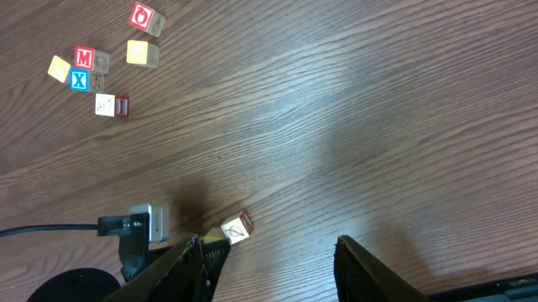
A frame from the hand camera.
Operator: how much do we shift the wrist sideways to center the fingers on the yellow block near (137, 46)
A rough figure will do.
Robot: left 175 millimeters
Operator: How much approach distance remains between the fingertips and the yellow block near (137, 46)? A rough figure will do.
Robot: 315 millimeters
